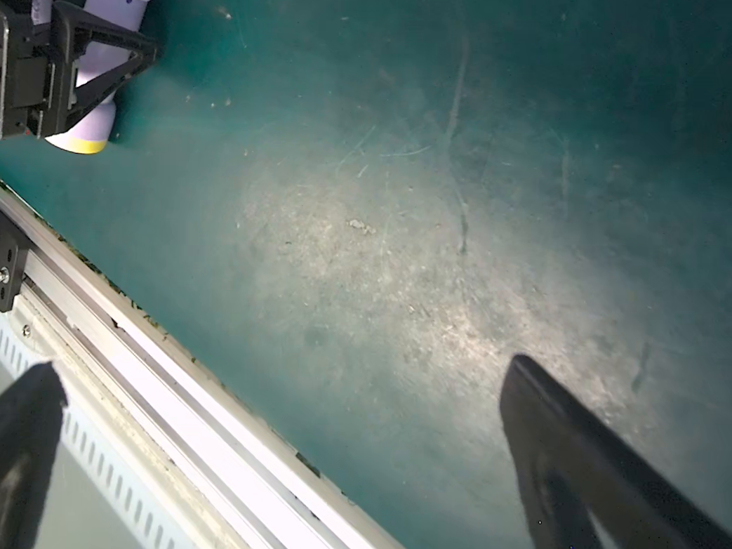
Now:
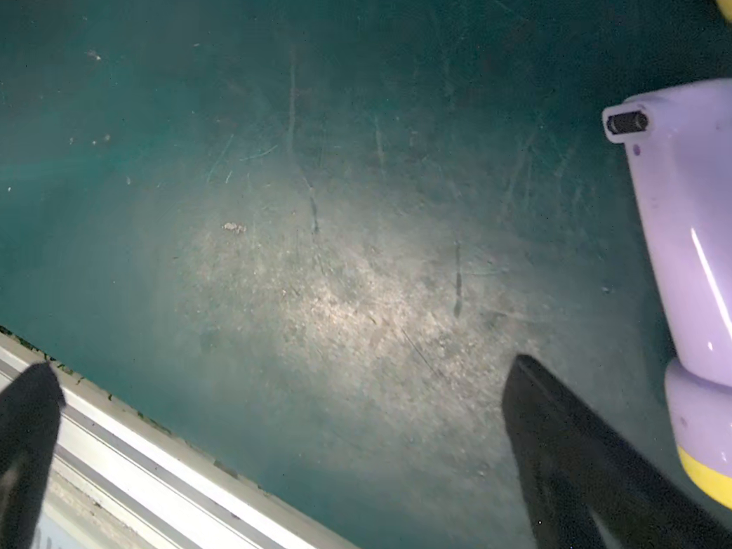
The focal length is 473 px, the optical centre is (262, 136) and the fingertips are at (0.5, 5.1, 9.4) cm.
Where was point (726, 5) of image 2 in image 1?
out of view
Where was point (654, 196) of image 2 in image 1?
out of view
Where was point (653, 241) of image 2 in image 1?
out of view
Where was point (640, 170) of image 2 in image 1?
out of view
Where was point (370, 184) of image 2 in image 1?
[543, 215]
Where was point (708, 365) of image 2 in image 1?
out of view
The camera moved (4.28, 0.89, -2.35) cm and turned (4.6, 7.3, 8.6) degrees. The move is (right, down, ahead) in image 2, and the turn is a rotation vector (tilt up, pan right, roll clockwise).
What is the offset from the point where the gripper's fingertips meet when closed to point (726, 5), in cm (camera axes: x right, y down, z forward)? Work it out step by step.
In image 1: out of view, so can't triangulate
Estimated depth: about 15.0 cm
Right of the camera: about 14.8 cm
Down from the camera: about -3.9 cm
Offset = (right, down, depth) - fingertips = (14.8, -3.9, 15.0) - (0.5, 5.1, 9.4) = (14.3, -9.0, 5.6) cm
Is that point where the fingertips would close? no
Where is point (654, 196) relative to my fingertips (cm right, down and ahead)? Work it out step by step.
In image 1: out of view, so can't triangulate
Estimated depth: about 15.7 cm
Right of the camera = (x - centre x) * depth / focal length = (654 - 262) * 15.7 / 473 = 13.0 cm
Down from the camera = (y - centre y) * depth / focal length = (196 - 136) * 15.7 / 473 = 2.0 cm
Offset = (right, down, depth) - fingertips = (13.0, 2.0, 15.7) - (0.5, 5.1, 9.4) = (12.5, -3.1, 6.3) cm
Is that point where the fingertips would close? no
